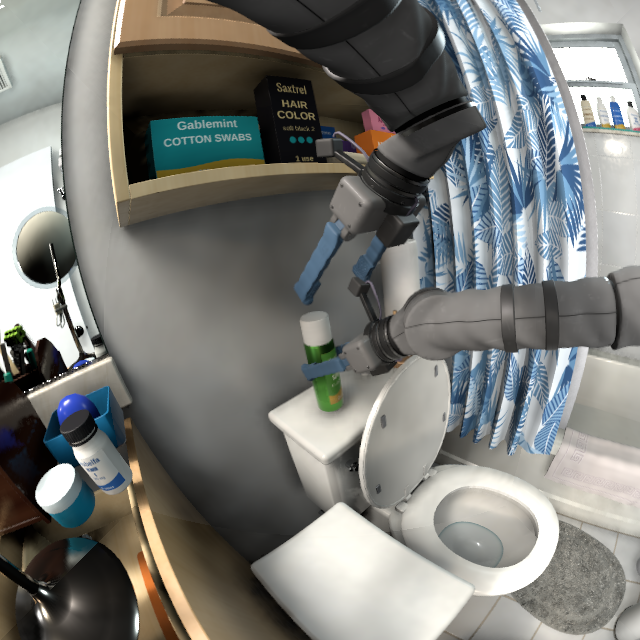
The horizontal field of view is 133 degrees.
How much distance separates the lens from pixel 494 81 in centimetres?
37.8

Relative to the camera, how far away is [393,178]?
215 millimetres

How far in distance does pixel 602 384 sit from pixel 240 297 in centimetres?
170.6

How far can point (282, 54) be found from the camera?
0.252 metres

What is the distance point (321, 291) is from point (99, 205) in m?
0.493

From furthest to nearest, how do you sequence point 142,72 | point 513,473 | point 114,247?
point 513,473
point 114,247
point 142,72

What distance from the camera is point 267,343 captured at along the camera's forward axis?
564mm

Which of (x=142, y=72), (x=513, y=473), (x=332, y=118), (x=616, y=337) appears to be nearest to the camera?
(x=616, y=337)

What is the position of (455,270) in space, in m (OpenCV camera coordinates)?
(0.369, -0.135, 0.678)

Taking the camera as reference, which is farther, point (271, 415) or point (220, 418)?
point (271, 415)

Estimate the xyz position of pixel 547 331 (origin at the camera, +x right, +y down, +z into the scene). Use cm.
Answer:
(22.4, 1.1, 20.6)

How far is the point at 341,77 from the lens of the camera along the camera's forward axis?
11.5 cm

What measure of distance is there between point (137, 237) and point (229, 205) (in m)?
0.177

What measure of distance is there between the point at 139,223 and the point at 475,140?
78.3cm

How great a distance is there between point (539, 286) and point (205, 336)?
0.510m

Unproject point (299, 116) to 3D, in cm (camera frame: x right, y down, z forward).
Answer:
(-3.0, -29.8, 32.6)

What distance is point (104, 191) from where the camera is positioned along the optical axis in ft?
1.007

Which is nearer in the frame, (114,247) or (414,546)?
(114,247)

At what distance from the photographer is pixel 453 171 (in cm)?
58.5

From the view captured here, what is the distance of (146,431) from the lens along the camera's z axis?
0.415m

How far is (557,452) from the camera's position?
1.937ft

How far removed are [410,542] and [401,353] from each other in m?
0.502
